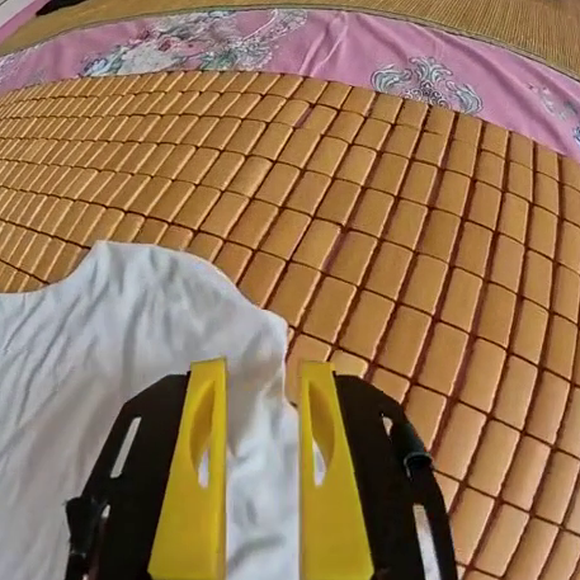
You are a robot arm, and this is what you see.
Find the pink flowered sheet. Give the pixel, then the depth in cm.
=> column 362, row 60, 33.5 cm
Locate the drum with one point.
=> drum not visible
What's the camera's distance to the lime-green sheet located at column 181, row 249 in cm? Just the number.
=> not found
